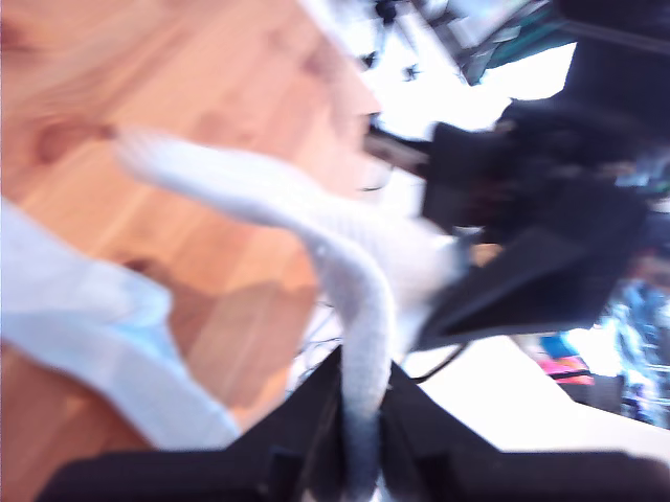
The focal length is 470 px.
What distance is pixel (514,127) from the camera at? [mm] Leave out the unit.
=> 185
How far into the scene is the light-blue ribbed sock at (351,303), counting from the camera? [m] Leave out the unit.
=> 0.10
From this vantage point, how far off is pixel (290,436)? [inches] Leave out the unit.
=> 3
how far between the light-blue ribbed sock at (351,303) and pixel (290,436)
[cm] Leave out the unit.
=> 3
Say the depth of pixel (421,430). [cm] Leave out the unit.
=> 9
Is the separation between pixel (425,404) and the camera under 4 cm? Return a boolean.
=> false
